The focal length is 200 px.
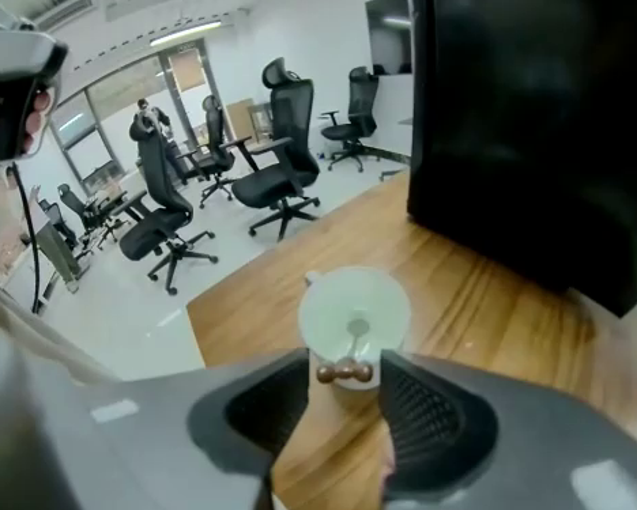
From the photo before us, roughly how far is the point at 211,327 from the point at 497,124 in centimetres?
42.9

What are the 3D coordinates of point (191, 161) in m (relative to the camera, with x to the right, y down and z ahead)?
(-1.408, -1.012, 1.979)

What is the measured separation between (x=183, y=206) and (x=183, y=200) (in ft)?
0.168

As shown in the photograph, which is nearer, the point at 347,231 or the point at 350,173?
the point at 347,231

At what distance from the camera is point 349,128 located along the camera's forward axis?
2049mm

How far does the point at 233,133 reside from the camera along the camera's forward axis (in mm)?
4160

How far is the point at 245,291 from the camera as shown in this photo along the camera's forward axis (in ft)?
0.980

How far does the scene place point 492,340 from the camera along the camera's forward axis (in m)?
0.170

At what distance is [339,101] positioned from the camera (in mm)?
2331

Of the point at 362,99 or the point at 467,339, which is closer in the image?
the point at 467,339

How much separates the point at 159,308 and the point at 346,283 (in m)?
1.742

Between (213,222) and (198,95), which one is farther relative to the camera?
(198,95)

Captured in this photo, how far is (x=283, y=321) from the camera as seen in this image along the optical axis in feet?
0.821

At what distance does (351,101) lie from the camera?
200.2 cm

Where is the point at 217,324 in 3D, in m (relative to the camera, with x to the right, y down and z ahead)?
(-0.141, 0.095, 0.266)

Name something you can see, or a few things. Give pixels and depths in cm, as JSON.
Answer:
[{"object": "pale cup", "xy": [353, 309], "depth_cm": 14.2}, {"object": "spoon", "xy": [347, 374], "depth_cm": 9.5}]

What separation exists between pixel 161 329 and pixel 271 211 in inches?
51.61

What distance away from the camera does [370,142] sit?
231.3 cm
